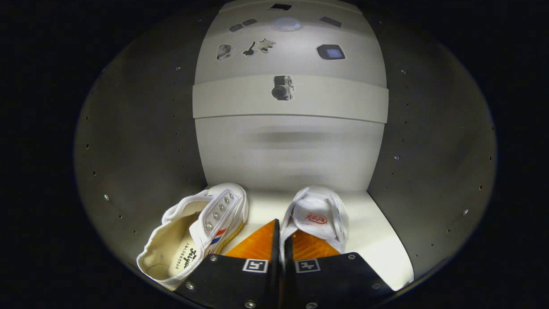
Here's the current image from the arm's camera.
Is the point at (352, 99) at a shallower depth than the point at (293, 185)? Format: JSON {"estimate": true}
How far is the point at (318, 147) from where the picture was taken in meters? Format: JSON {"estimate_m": 0.228}
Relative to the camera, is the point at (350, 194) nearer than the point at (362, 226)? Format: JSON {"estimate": false}
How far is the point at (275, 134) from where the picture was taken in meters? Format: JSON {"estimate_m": 0.228}
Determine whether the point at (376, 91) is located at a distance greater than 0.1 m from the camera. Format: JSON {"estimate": true}
